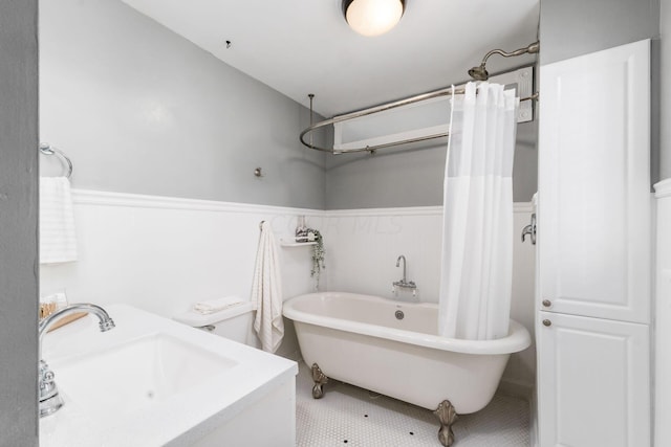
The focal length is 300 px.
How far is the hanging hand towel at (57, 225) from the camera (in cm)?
127.4
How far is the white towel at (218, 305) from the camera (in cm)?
188.2
